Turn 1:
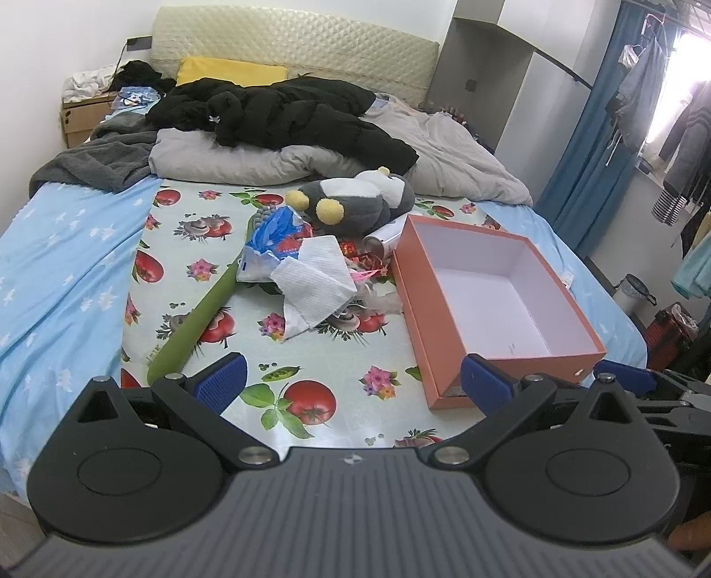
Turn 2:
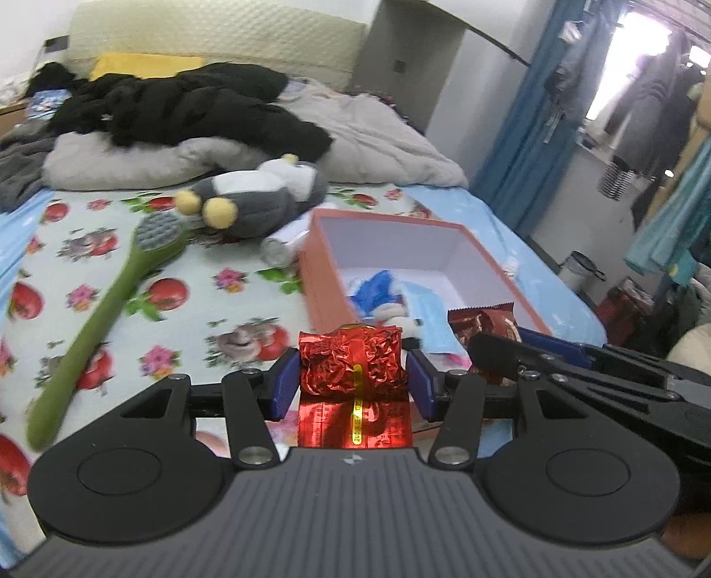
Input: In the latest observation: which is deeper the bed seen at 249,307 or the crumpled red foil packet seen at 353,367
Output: The bed lies farther out.
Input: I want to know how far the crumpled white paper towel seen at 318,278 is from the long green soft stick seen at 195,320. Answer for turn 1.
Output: Approximately 19.9 centimeters.
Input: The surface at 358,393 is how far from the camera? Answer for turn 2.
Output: 13.6 centimeters.
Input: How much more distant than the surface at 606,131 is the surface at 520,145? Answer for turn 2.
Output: The surface at 520,145 sits 97.6 centimeters further back.
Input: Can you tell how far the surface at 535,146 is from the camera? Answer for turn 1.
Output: Roughly 204.0 centimeters.
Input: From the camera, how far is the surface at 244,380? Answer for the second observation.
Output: Somewhere near 9.4 centimeters.
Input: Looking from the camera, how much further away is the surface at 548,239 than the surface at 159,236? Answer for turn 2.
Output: It's 180.2 centimeters farther away.
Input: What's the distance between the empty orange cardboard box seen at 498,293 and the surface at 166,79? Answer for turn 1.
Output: About 197.5 centimeters.
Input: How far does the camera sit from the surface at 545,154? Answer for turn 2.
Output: Roughly 198.0 centimeters from the viewpoint.
